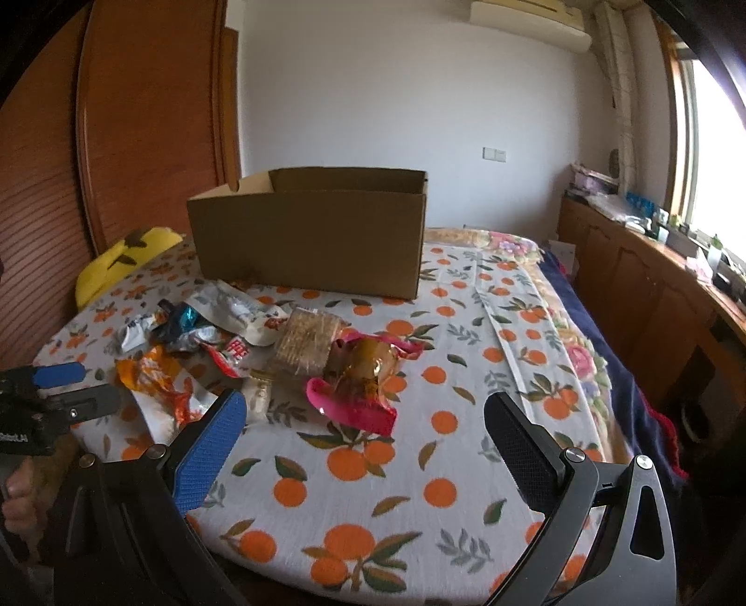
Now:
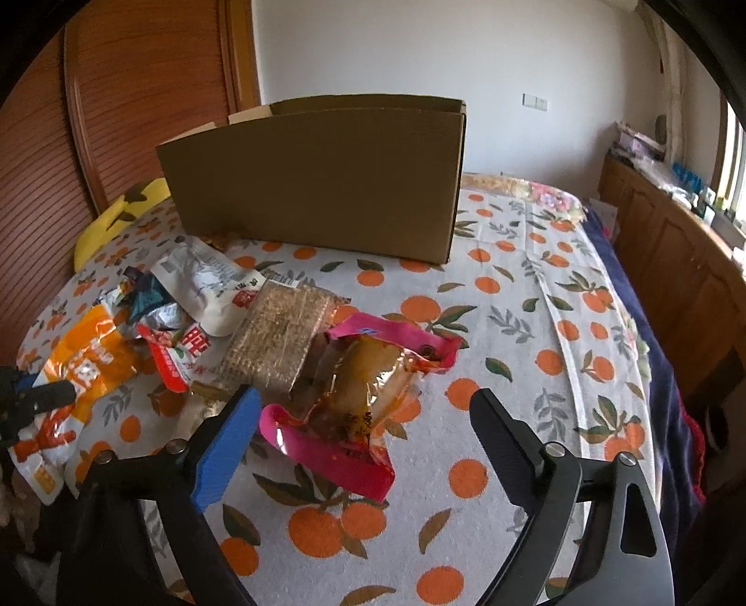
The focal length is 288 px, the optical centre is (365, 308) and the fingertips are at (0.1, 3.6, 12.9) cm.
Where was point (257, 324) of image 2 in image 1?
[294, 333]
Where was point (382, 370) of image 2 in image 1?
[382, 353]
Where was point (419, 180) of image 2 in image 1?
[395, 242]
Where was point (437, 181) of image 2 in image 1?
[406, 243]
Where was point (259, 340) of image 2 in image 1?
[298, 343]
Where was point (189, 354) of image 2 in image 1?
[233, 358]
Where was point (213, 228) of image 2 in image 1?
[238, 274]
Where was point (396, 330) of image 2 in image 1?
[384, 339]
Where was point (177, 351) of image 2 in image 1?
[224, 355]
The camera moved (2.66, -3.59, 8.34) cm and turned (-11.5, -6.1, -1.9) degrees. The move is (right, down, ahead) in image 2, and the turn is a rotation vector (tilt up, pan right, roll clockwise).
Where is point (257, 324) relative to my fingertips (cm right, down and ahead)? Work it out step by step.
Match in image 1: (294, 333)
Lens distortion: small
Without the rotation = (294, 333) rotated by (11.5, 6.1, 1.9) degrees = (326, 273)
Shift in x = 326 − 257 = 69 px
Pixels from centre = 326 − 365 = -39 px
Depth = (focal length × move right − pixels from centre × move ahead) ÷ shift = (288 × 2.66 − (-39) × 8.34) ÷ 69 = (766.08 − (-325.26)) ÷ 69 = 1091.34 ÷ 69 = 15.8 cm
Right of the camera ≈ -6.2 cm
Down from the camera ≈ 0.9 cm
Offset = (right, down, depth) − fingertips = (-6.2, 0.9, 15.8) − (0.1, 3.6, 12.9) = (-6.3, -2.7, 2.9) cm
Between the fingers? no
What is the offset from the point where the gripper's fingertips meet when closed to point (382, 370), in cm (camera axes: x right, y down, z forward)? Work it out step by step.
Match in image 1: (382, 353)
Lens distortion: small
Without the rotation = (382, 353) rotated by (11.5, 6.1, 1.9) degrees = (412, 296)
Shift in y = 296 − 370 = -74 px
Pixels from centre = 296 − 308 = -12 px
Depth = (focal length × move down − pixels from centre × move ahead) ÷ shift = (288 × (-3.59) − (-12) × 8.34) ÷ (-74) = (-1033.92 − (-100.08)) ÷ (-74) = -933.84 ÷ (-74) = 12.6 cm
Right of the camera = (x − centre x) × depth ÷ focal length = (382 − 365) × 12.6 ÷ 288 = 0.7 cm
Down from the camera = (y − centre y) × depth ÷ focal length = (370 − 308) × 12.6 ÷ 288 = 2.7 cm
Offset = (right, down, depth) − fingertips = (0.7, 2.7, 12.6) − (0.1, 3.6, 12.9) = (0.6, -0.9, -0.3) cm
Between the fingers? yes
